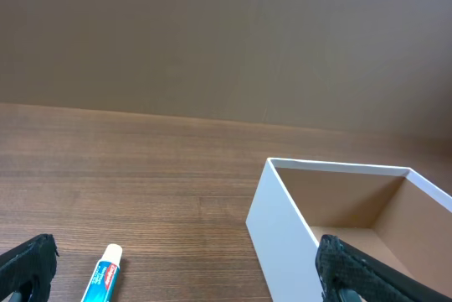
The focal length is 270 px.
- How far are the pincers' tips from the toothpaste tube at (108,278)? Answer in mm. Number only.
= 183
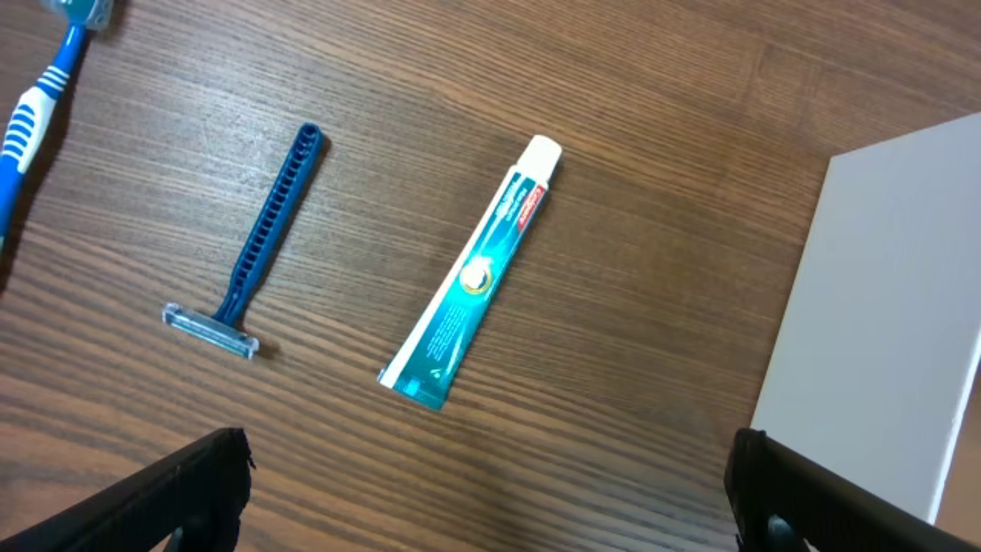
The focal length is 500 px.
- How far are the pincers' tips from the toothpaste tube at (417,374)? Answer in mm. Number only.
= 154
